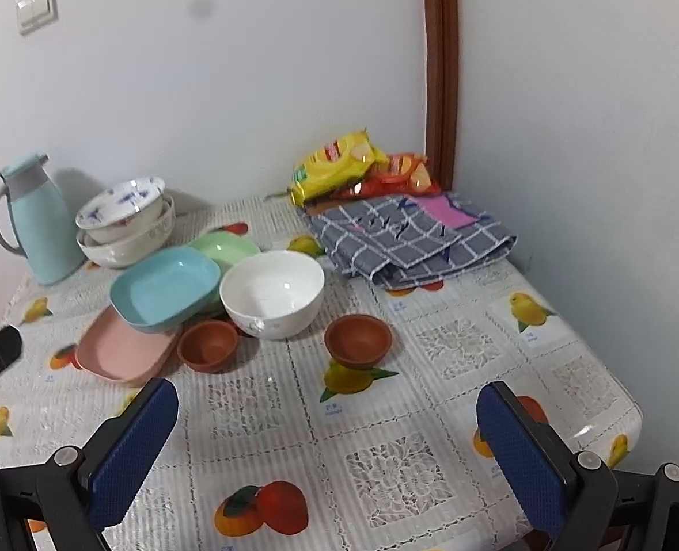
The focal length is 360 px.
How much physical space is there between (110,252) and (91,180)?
23.0 cm

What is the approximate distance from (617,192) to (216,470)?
592 mm

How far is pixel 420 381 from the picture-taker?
354 millimetres

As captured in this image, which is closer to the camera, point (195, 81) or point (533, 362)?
point (533, 362)

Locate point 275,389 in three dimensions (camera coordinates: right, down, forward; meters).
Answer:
(-0.066, 0.119, 0.353)

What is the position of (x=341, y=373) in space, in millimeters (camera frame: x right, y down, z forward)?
(2, 104, 367)

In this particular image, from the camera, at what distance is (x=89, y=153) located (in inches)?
21.37

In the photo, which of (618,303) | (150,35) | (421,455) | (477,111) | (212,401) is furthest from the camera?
(477,111)

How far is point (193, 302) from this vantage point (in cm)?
37.4

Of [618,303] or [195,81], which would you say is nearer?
[618,303]

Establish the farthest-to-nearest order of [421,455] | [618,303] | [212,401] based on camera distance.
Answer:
[618,303] → [212,401] → [421,455]

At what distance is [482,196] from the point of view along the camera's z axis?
705mm

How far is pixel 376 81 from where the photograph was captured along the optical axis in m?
0.672

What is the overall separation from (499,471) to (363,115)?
2.261 feet

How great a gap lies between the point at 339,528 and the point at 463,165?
2.419ft

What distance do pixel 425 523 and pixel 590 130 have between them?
1.740 ft

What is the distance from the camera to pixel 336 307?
1.464 ft

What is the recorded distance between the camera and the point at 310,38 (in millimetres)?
577

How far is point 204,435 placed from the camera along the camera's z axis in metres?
0.306

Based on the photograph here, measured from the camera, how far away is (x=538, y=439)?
7.4cm

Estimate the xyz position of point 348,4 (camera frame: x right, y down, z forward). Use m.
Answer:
(0.022, -0.539, 0.555)

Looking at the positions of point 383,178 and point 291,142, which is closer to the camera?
point 383,178

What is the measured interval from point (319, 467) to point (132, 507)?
0.613ft
